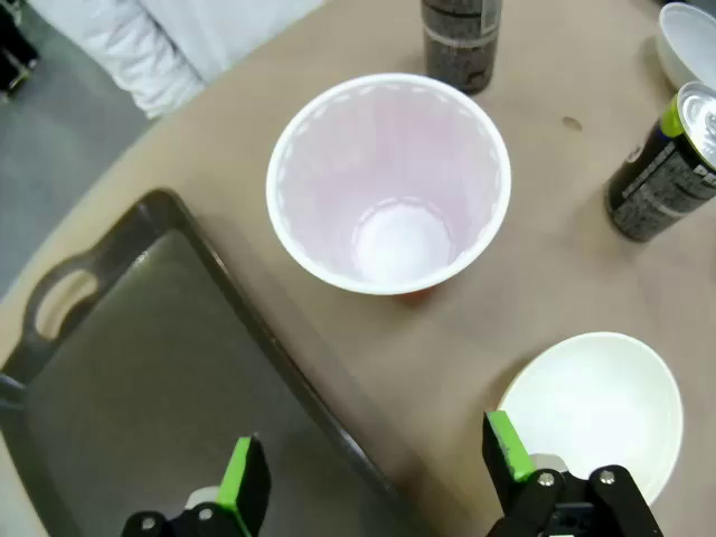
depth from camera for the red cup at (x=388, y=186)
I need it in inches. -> 9.2 in
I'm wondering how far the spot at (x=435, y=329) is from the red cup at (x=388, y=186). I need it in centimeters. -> 8.7 cm
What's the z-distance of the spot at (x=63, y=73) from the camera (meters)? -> 1.460 m
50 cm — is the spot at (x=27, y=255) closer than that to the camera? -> nope
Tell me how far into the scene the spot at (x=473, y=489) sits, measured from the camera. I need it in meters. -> 0.201 m
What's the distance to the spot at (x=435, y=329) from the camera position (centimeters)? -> 22.2 cm
